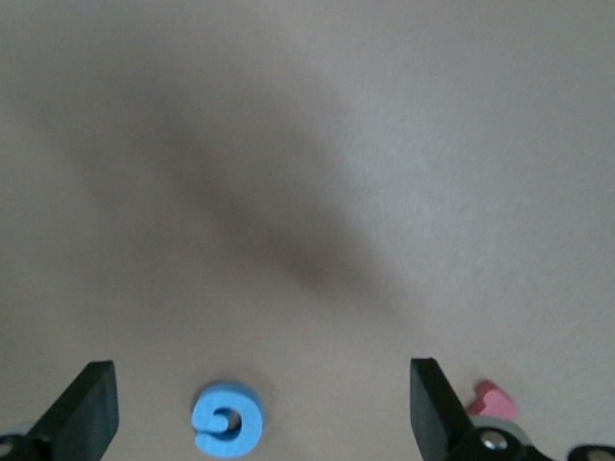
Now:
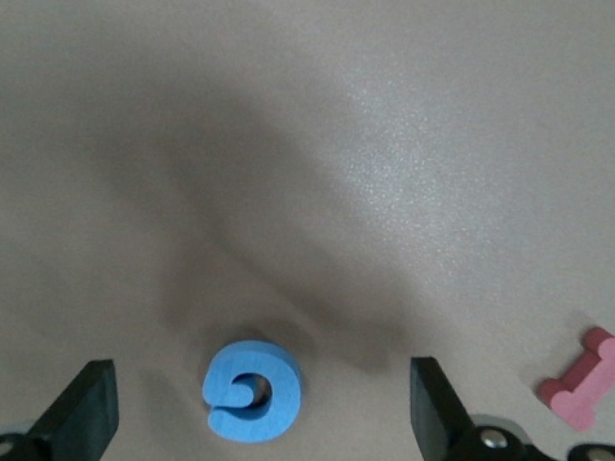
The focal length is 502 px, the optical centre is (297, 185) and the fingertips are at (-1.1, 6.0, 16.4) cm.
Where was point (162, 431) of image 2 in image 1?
[147, 453]
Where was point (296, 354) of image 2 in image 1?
[260, 394]
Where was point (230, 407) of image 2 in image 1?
[212, 431]
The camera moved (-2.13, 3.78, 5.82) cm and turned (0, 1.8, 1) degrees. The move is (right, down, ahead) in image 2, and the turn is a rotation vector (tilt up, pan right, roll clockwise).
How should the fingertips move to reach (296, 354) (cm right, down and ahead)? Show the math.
Match in image 1: (260, 394)
Lens distortion: small
With the camera's turn undone = (260, 394) rotated by (0, -1.8, -1) degrees = (248, 395)
Disparity in x = 248 − 296 = -48 px
Pixels from centre = 248 − 297 = -49 px
Depth = (focal length × move right − pixels from centre × move ahead) ÷ disparity = (502 × (-2.13) − (-49) × 5.82) ÷ (-48) = (-1069.26 − (-285.18)) ÷ (-48) = -784.08 ÷ (-48) = 16.3 cm
Right of the camera = (x − centre x) × depth ÷ focal length = (296 − 297) × 16.3 ÷ 502 = 0.0 cm
Down from the camera = (y − centre y) × depth ÷ focal length = (354 − 185) × 16.3 ÷ 502 = 5.5 cm
From the fingertips = (right, down, depth) − fingertips = (0.0, 5.5, 16.3) − (-1.1, 6.0, 16.4) = (1.1, -0.5, -0.1) cm
Would closing now pinch that exact spot? yes
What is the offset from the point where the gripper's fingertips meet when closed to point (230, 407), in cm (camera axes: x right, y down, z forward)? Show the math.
Match in image 1: (212, 431)
Lens distortion: small
With the camera's turn undone = (212, 431) rotated by (0, -1.8, -1) degrees = (200, 434)
Disparity in x = 200 − 230 = -30 px
Pixels from centre = 200 − 297 = -97 px
Depth = (focal length × move right − pixels from centre × move ahead) ÷ disparity = (502 × (-2.13) − (-97) × 5.82) ÷ (-30) = (-1069.26 − (-564.54)) ÷ (-30) = -504.72 ÷ (-30) = 16.8 cm
Right of the camera = (x − centre x) × depth ÷ focal length = (230 − 297) × 16.8 ÷ 502 = -2.2 cm
Down from the camera = (y − centre y) × depth ÷ focal length = (407 − 185) × 16.8 ÷ 502 = 7.4 cm
From the fingertips = (right, down, depth) − fingertips = (-2.2, 7.4, 16.8) − (-1.1, 6.0, 16.4) = (-1.1, 1.4, 0.4) cm
Would closing now pinch that exact spot? maybe
